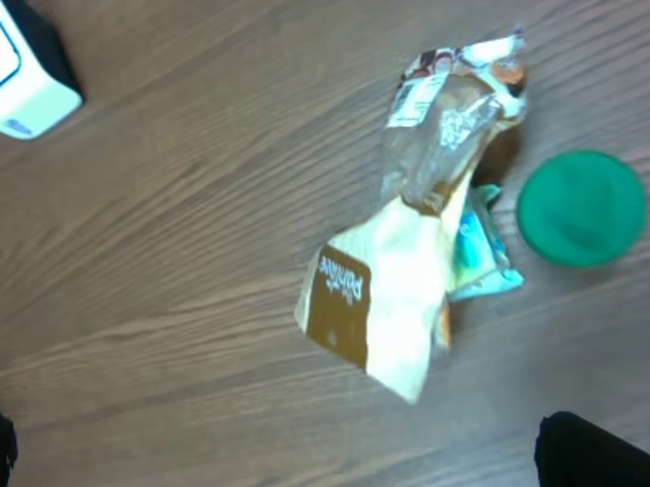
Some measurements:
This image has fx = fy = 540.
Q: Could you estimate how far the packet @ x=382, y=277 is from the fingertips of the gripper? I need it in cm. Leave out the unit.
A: 21.8
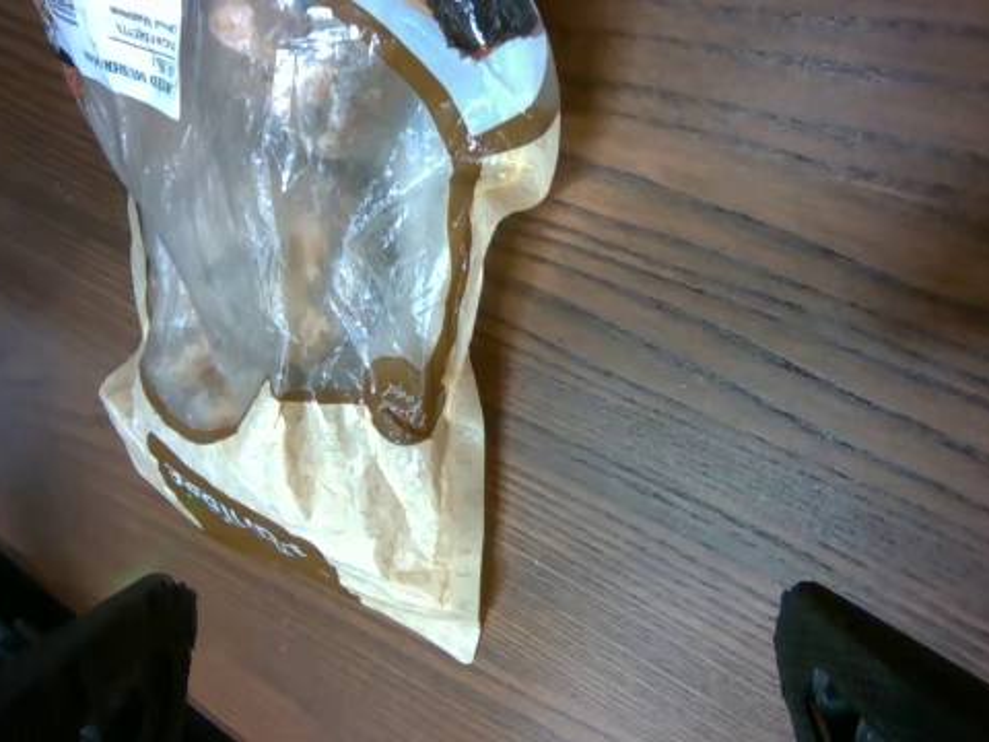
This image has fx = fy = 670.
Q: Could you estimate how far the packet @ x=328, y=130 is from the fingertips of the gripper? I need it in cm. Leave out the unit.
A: 9.2
